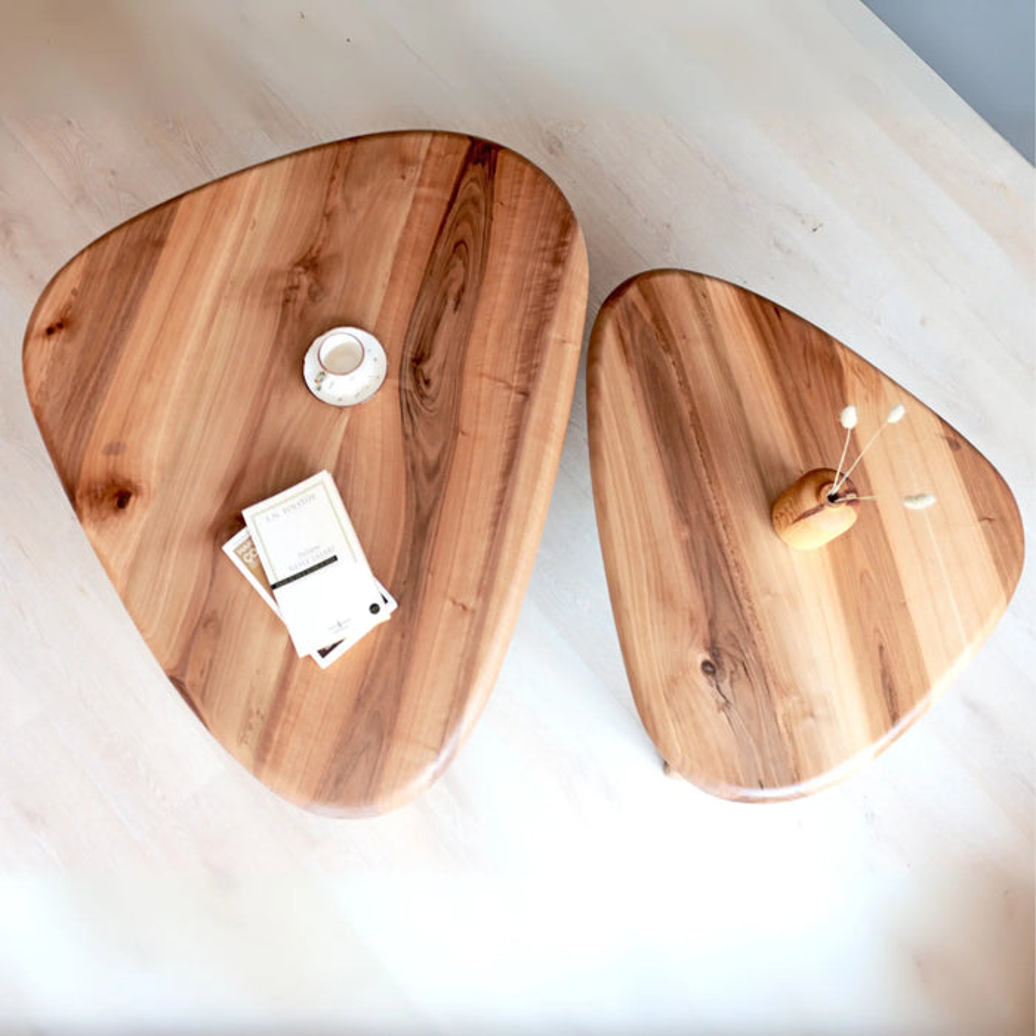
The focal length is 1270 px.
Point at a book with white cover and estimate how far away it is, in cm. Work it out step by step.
Pixel: (314, 564)
Opposite edges: (287, 489), (341, 640)
Apparent size = √((341 − 287)² + (640 − 489)²) = 160 px
True size ≈ 18.7 cm
Depth = focal length × true size ÷ apparent size = 1270 × 18.7 ÷ 160 = 148.4 cm
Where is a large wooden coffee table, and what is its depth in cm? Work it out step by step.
Pixel: (249, 429)
Opposite edges: (296, 796), (344, 145)
Apparent size = √((344 − 296)² + (796 − 145)²) = 653 px
True size ≈ 79.1 cm
Depth = focal length × true size ÷ apparent size = 1270 × 79.1 ÷ 653 = 153.8 cm
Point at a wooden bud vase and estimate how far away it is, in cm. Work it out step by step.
Pixel: (814, 509)
Opposite edges: (777, 533), (854, 486)
Apparent size = √((854 − 777)² + (533 − 486)²) = 90 px
True size ≈ 10.5 cm
Depth = focal length × true size ÷ apparent size = 1270 × 10.5 ÷ 90 = 148.2 cm
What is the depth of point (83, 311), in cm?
157.2
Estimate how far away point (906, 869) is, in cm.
183.6
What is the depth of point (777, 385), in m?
1.586
